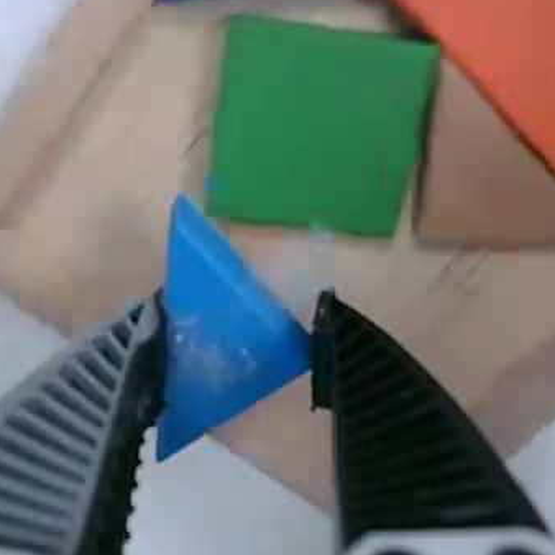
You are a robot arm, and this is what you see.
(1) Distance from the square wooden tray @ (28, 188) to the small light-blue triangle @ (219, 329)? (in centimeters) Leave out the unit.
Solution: 5.3
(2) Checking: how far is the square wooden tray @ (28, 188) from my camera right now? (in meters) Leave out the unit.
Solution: 0.144
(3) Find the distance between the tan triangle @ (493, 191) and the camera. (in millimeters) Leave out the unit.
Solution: 137
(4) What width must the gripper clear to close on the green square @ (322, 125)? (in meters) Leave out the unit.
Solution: 0.039
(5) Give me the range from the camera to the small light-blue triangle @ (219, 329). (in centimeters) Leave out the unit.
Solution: 11.4
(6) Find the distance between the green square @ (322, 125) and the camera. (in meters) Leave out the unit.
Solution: 0.131
